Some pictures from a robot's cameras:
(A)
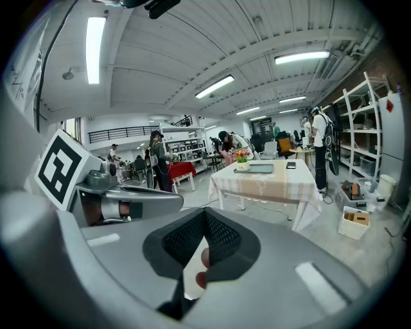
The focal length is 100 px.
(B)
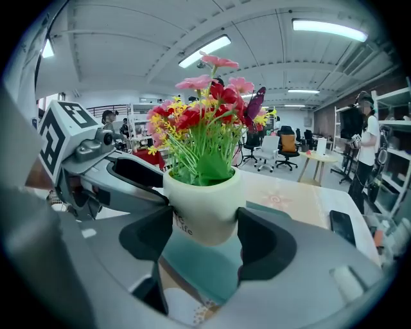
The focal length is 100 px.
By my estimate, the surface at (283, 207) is 0.23 m from the camera.
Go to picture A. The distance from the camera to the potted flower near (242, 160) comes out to 0.84 m.
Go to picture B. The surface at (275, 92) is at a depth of 3.17 m.
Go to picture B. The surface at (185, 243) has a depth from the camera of 0.17 m.
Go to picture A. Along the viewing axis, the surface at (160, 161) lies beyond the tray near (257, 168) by 0.98 m.
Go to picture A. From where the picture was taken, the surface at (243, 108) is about 4.92 m away.
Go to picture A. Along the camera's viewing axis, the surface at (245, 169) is 0.83 m out.
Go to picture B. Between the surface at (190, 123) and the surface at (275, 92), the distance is 5.24 m.
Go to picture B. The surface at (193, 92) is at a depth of 3.53 m.
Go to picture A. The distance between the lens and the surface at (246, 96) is 3.54 m.
